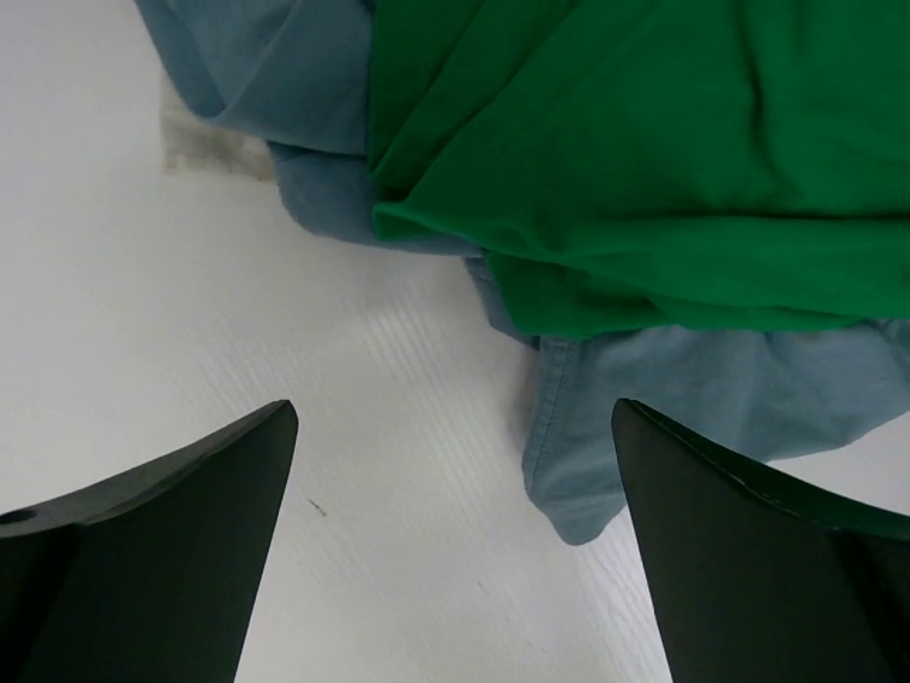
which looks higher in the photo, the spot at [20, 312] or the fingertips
The spot at [20, 312] is higher in the photo.
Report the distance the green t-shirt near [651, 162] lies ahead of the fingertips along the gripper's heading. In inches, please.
Still 3.2 in.
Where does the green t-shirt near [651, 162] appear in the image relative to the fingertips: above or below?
The green t-shirt near [651, 162] appears above the fingertips in the image.
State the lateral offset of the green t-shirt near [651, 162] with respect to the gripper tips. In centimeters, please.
Around 6.6 cm to the right.
